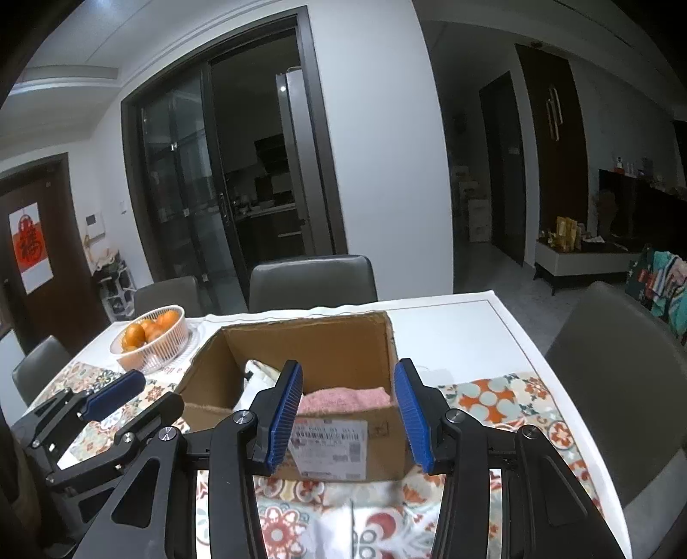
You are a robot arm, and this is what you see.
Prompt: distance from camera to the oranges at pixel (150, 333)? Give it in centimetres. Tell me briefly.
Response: 55.4 cm.

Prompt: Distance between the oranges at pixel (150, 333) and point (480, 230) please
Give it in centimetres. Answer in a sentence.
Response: The distance is about 351.4 cm.

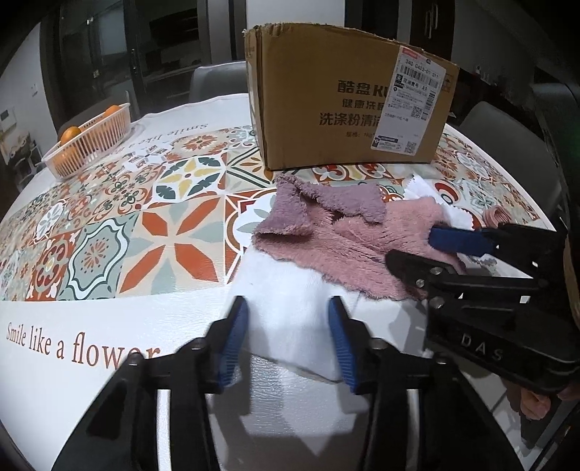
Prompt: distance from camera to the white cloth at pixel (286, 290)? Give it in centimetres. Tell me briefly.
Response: 12.9 cm.

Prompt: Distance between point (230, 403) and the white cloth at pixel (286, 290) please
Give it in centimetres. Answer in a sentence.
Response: The distance is about 7.3 cm.

